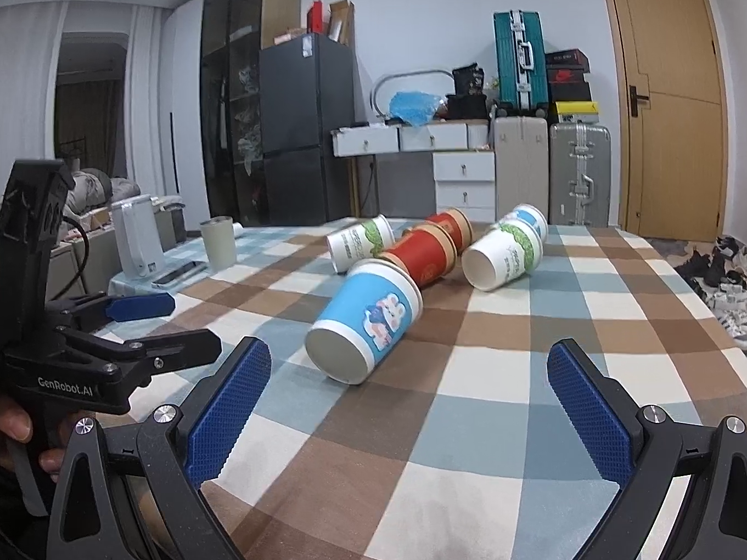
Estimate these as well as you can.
Would the phone need a longer hook than the red cup at (425, 252) to pull it in to the camera?

Yes

If the red cup at (425, 252) is pushed straight away from the phone, which way does the red cup at (425, 252) slide in the image, left or right?

Right

If I'm facing the camera, should I look to my right or left of the phone to find the red cup at (425, 252)?

Left

If you ran a tape measure from the lens to each object, which of the phone or the red cup at (425, 252) would give the larger reading?

The phone

